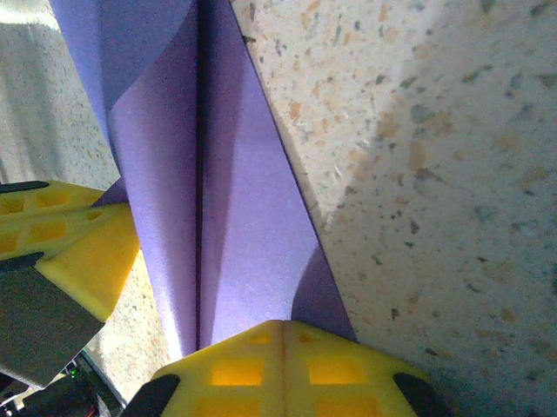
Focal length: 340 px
- So how far away from us is the sheet near (235, 201) in this picture? Tell me briefly.
- 9.1 cm, roughly.
- Find the distance between point (423, 317) and the camera. Answer in a sentence.
- The depth is 6.2 cm.
- Nearer to camera: point (245, 195), or point (173, 333)? Answer in a sentence.
- Pretty sure it's point (245, 195).
- which one is more distant point (63, 63) or point (283, 188)
Answer in a sentence.
- Point (63, 63), it's more distant.
